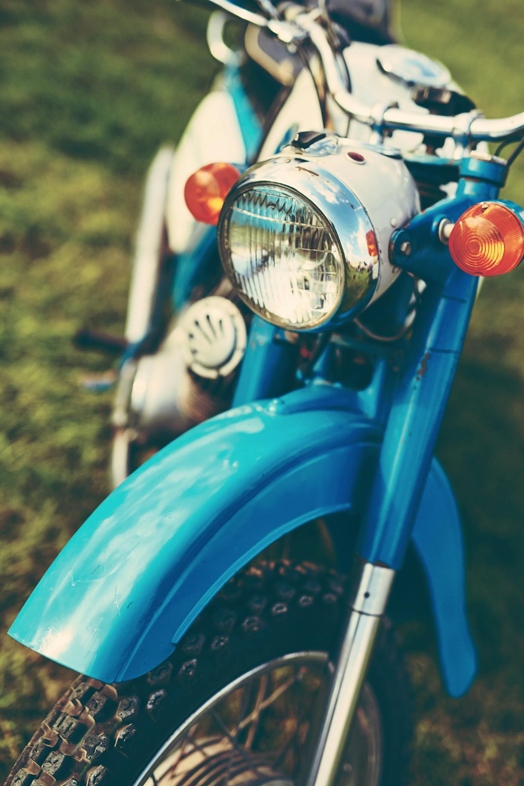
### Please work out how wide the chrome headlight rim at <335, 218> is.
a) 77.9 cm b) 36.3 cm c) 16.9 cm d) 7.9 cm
c)

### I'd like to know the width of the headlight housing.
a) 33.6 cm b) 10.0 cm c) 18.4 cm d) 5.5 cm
c)

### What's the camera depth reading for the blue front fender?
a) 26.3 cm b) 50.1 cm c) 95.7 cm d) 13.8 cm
c)

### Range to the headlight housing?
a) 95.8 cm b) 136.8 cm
a)

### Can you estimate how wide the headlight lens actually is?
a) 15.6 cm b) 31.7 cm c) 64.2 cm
a)

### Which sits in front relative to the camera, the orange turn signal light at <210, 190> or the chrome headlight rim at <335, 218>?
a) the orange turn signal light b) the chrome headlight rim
b)

